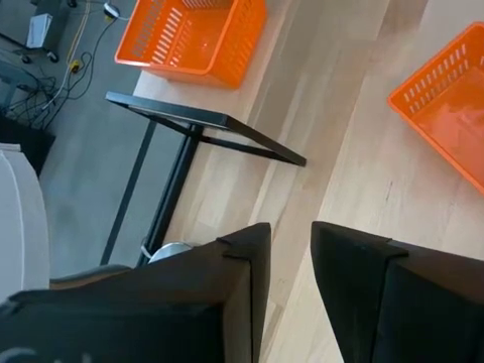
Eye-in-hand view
1. Is the orange basket located at 191,38 positioned less than 20 in from the arm's fingertips? Return a boolean.
True
